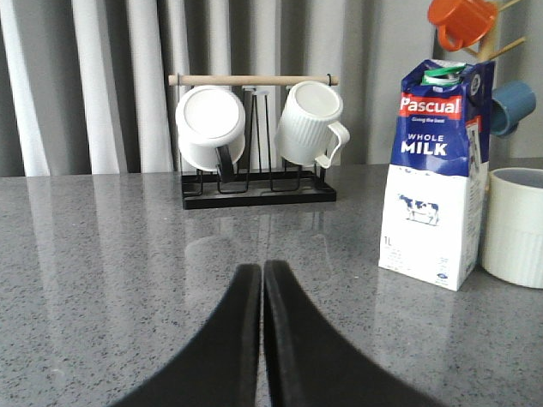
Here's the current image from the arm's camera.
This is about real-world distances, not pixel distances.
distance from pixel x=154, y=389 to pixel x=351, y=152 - 83.6 centimetres
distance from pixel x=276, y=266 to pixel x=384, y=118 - 78.0 centimetres
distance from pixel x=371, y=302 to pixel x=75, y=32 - 64.7 centimetres
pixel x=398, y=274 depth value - 41.6 centimetres
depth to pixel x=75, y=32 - 70.2 centimetres
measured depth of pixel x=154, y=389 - 6.2 centimetres
